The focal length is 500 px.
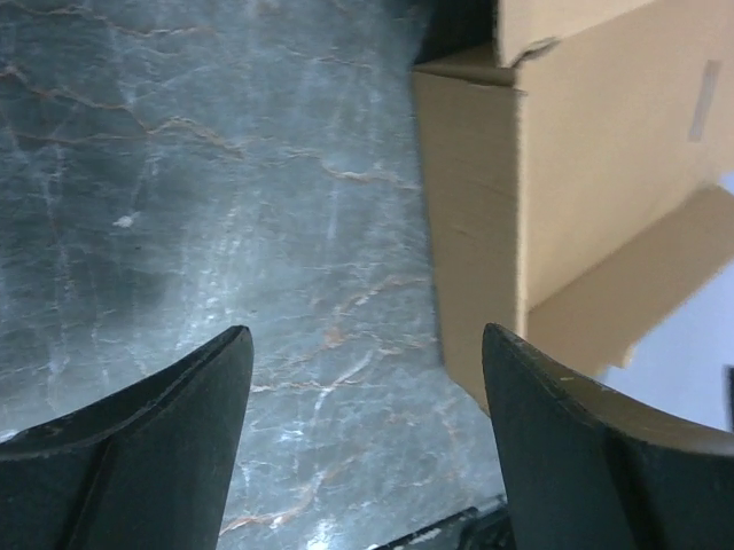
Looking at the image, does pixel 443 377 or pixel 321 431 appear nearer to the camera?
pixel 321 431

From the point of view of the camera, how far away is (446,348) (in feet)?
0.961

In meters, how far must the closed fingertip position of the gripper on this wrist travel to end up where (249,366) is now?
0.035

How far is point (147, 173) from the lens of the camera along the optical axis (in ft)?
0.454

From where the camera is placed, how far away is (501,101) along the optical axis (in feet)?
0.562

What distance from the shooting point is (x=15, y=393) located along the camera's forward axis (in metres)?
0.129

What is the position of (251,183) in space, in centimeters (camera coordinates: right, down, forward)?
(-3.8, -3.0, 16.5)

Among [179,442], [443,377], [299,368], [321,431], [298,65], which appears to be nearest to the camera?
[179,442]

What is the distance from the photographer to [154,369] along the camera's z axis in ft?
0.517

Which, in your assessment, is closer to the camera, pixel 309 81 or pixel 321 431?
pixel 309 81

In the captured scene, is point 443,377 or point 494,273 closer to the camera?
point 494,273

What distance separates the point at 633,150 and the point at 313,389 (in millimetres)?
266

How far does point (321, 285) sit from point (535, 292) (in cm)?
18.9

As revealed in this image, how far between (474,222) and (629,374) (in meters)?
0.645

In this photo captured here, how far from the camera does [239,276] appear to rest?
0.172 m

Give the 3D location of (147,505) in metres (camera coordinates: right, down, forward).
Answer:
(-0.035, 0.037, 0.079)

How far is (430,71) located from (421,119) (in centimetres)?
2.2

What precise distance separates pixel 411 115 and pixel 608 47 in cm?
13.5

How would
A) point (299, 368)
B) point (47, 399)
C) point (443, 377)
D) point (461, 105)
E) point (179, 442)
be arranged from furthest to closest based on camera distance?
point (443, 377)
point (299, 368)
point (461, 105)
point (47, 399)
point (179, 442)

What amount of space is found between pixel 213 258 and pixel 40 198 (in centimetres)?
5.3

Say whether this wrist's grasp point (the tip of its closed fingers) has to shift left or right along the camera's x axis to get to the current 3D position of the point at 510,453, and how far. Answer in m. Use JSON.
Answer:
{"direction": "right", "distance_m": 0.035}

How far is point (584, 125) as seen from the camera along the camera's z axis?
284mm

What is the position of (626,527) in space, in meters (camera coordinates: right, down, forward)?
(0.035, 0.034, 0.065)

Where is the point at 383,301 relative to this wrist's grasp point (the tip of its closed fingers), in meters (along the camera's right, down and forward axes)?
(0.009, -0.006, 0.091)

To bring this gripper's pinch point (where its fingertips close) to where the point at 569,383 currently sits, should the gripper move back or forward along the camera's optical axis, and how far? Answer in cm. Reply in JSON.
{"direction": "back", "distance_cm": 5.2}

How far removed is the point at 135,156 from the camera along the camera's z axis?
13.4 centimetres

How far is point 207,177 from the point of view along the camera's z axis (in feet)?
0.499
